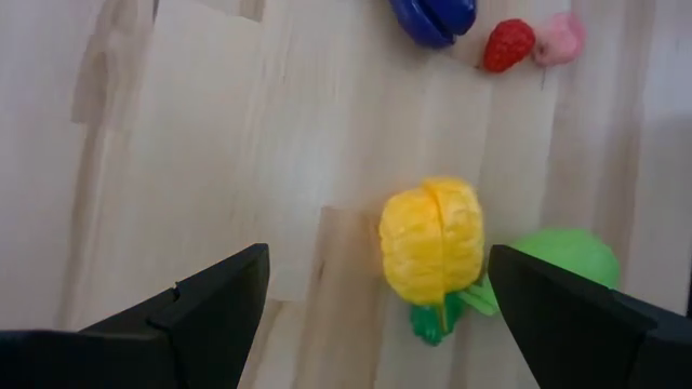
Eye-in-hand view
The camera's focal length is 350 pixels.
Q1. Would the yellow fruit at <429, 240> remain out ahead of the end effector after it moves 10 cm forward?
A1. No.

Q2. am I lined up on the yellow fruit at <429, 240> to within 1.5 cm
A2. No.

